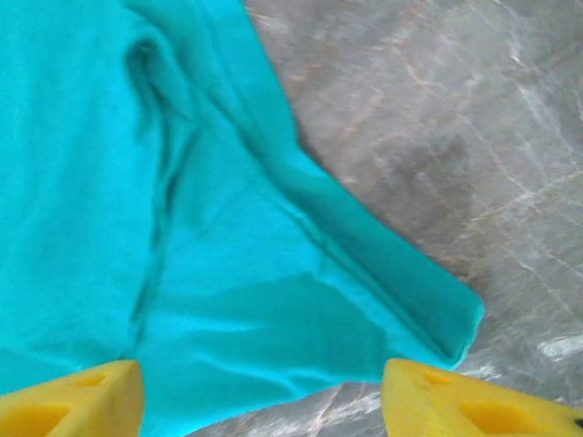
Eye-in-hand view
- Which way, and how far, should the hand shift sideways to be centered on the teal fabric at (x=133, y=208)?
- 5.7 centimetres to the left.
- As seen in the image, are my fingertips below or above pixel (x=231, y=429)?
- Above.
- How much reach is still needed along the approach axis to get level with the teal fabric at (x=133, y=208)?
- 9.4 centimetres.
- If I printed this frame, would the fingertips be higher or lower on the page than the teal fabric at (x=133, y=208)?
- Lower.
